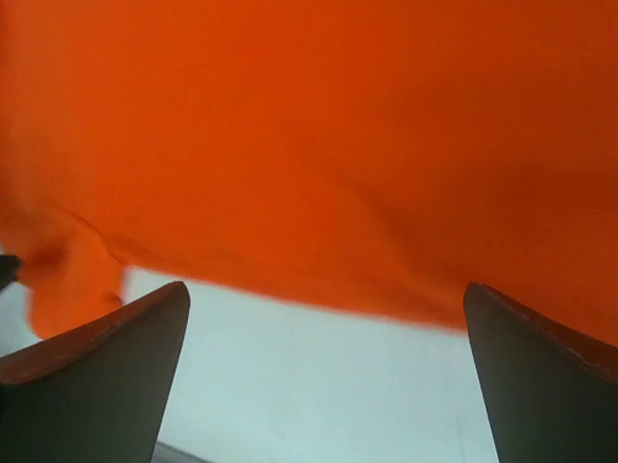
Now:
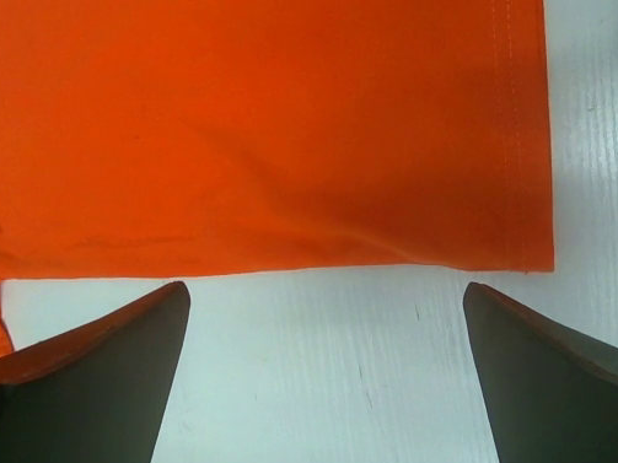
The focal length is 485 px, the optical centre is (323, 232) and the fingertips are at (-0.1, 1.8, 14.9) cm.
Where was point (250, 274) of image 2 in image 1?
[367, 317]
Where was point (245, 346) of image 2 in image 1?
[352, 379]
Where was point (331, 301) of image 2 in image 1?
[443, 359]
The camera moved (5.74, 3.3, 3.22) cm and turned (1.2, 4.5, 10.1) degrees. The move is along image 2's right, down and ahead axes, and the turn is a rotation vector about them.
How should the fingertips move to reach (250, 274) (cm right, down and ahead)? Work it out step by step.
Same point in image 1: (367, 317)
Lens distortion: small
Without the rotation = (367, 317) rotated by (-1.2, -4.5, -10.1) degrees = (344, 321)
Shift in x = 344 - 250 = 94 px
Pixels from centre = 344 - 323 = 21 px
Depth = (focal length × move right - pixels from centre × move ahead) / shift = (485 × 5.74 - 21 × 3.22) / 94 = (2783.9 - 67.62) / 94 = 2716.28 / 94 = 28.9 cm
Right of the camera = (x - centre x) × depth / focal length = (250 - 323) × 28.9 / 485 = -4.3 cm
Down from the camera = (y - centre y) × depth / focal length = (274 - 232) × 28.9 / 485 = 2.5 cm
Offset = (right, down, depth) - fingertips = (-4.3, 2.5, 28.9) - (-0.1, 1.8, 14.9) = (-4.2, 0.7, 14.0) cm
If I closed now, would that point be between the fingertips? no
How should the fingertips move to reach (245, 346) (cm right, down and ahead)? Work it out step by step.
Same point in image 1: (352, 379)
Lens distortion: small
Without the rotation = (352, 379) rotated by (-1.2, -4.5, -10.1) degrees = (340, 385)
Shift in x = 340 - 245 = 95 px
Pixels from centre = 340 - 323 = 17 px
Depth = (focal length × move right - pixels from centre × move ahead) / shift = (485 × 5.74 - 17 × 3.22) / 95 = (2783.9 - 54.74) / 95 = 2729.16 / 95 = 28.7 cm
Right of the camera = (x - centre x) × depth / focal length = (245 - 323) × 28.7 / 485 = -4.6 cm
Down from the camera = (y - centre y) × depth / focal length = (346 - 232) × 28.7 / 485 = 6.7 cm
Offset = (right, down, depth) - fingertips = (-4.6, 6.7, 28.7) - (-0.1, 1.8, 14.9) = (-4.5, 4.9, 13.8) cm
If I closed now, would that point be between the fingertips? no
